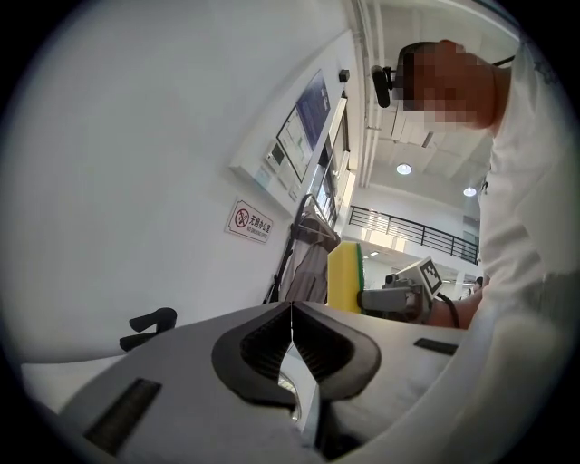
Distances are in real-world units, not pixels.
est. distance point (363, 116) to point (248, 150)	3.68 m
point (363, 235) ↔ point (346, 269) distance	5.03 m
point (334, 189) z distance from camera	2.68 m
